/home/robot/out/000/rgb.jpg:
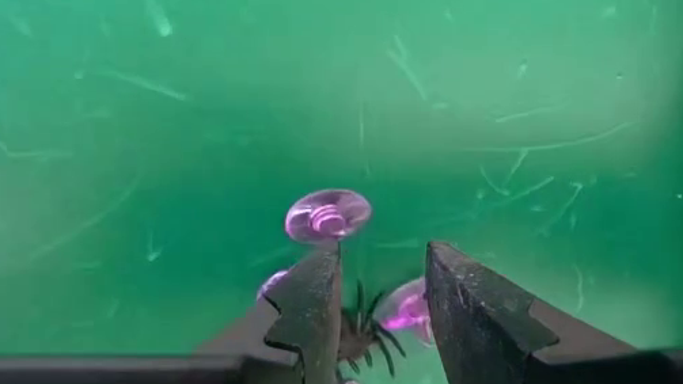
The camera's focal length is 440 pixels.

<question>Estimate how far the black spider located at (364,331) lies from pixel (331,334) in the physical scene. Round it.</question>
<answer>Roughly 5 cm.</answer>
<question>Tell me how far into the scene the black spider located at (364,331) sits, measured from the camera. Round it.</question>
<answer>Approximately 13 cm.</answer>
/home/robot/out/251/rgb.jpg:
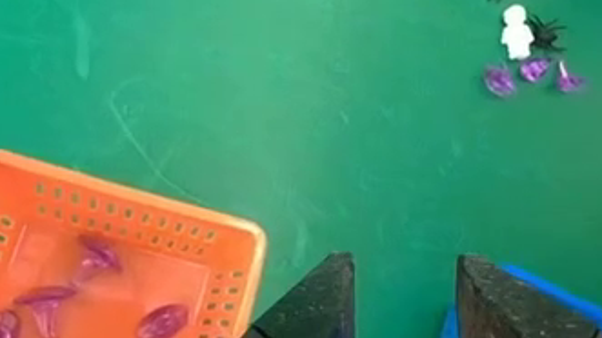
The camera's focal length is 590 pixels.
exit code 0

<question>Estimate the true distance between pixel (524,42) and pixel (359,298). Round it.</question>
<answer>Around 20 cm.</answer>
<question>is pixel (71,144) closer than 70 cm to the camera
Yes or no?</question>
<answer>yes</answer>
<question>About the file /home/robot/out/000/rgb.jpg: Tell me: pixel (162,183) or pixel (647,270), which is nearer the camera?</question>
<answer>Pixel (162,183) sits closer.</answer>
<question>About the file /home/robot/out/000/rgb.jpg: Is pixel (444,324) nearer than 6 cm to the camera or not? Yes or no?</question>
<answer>no</answer>
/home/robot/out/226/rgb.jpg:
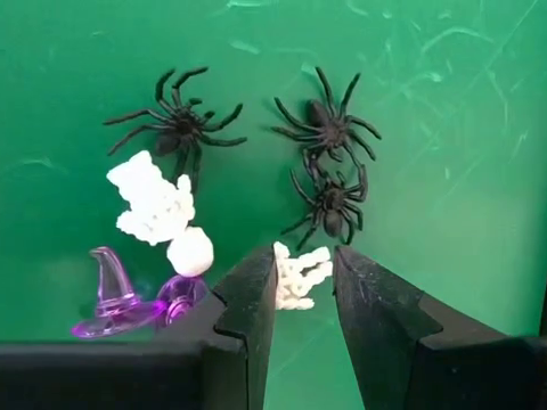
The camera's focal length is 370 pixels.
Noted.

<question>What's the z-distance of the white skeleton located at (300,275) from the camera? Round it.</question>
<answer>It's 11 cm away.</answer>
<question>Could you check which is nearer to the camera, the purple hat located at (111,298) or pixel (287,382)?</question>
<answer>Going with the purple hat located at (111,298).</answer>
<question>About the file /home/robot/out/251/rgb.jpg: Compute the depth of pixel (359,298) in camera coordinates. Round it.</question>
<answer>31 cm or so.</answer>
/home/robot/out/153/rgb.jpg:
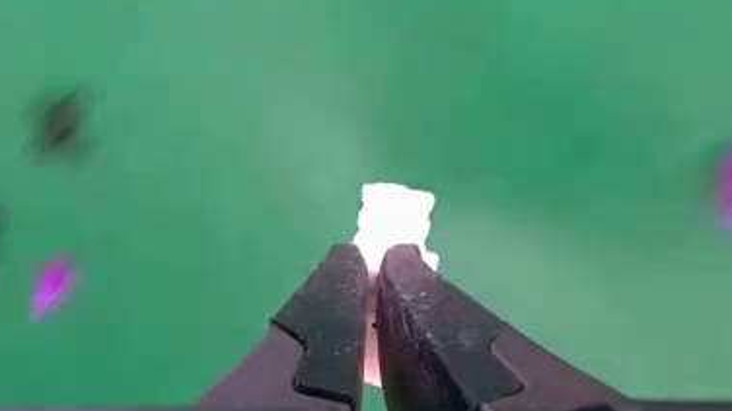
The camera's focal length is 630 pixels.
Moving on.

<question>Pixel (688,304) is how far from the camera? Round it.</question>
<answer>The depth is 20 cm.</answer>
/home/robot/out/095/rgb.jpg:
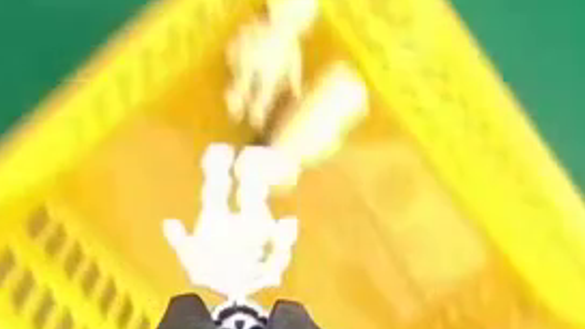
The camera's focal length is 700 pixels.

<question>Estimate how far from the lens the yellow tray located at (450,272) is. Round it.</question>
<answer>I'd estimate 21 cm.</answer>
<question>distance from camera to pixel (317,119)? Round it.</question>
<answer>Looks like 17 cm.</answer>
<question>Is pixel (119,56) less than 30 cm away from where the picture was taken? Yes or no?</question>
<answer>yes</answer>
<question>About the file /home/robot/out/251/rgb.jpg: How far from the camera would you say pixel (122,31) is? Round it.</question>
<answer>Roughly 31 cm from the viewpoint.</answer>
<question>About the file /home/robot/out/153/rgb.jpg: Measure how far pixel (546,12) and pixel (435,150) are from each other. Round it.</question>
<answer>Around 5 cm.</answer>
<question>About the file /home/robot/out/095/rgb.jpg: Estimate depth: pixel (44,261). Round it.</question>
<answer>Around 17 cm.</answer>
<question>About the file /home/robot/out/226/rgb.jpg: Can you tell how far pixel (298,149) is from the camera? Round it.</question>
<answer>I'd say 11 cm.</answer>
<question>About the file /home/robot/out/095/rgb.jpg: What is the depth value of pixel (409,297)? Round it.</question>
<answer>Estimated at 21 cm.</answer>
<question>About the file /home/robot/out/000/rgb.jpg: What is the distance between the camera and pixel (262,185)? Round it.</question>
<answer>It's 12 cm away.</answer>
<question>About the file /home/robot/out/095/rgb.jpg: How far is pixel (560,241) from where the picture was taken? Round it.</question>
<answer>The camera is 16 cm from pixel (560,241).</answer>
